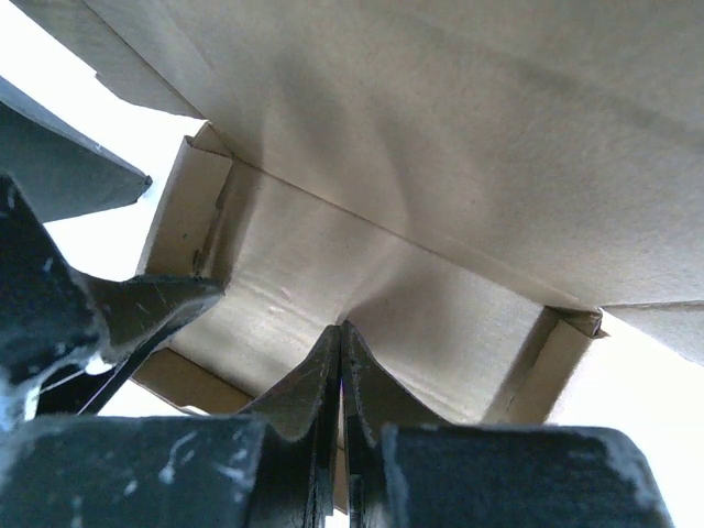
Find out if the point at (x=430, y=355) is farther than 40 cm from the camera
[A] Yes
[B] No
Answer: [B]
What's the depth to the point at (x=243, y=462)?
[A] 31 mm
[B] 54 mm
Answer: [A]
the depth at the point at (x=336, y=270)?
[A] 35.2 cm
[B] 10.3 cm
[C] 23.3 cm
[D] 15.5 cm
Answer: [D]
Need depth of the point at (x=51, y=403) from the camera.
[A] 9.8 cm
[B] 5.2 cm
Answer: [A]
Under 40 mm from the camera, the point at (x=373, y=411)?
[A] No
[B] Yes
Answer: [A]
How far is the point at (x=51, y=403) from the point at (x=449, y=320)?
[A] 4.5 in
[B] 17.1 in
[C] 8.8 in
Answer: [A]
